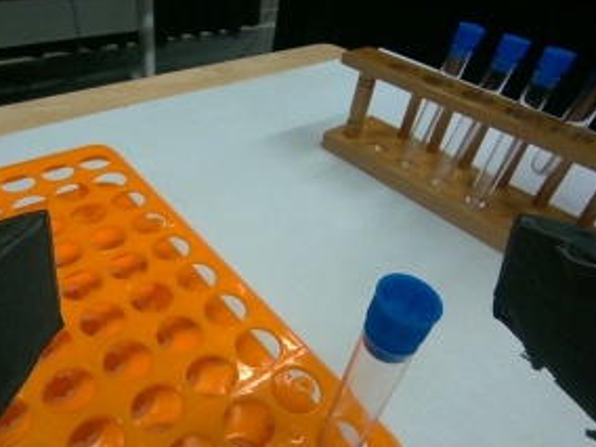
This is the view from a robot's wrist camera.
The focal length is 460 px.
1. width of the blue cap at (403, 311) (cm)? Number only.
1.4
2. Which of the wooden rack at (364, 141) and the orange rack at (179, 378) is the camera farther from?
wooden rack
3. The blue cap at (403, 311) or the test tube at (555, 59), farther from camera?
test tube
